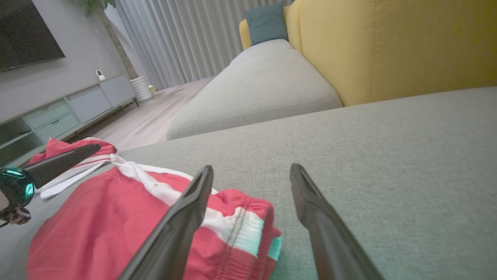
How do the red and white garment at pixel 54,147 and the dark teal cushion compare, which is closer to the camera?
red and white garment

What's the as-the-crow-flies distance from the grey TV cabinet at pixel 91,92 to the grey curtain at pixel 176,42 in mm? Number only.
1806

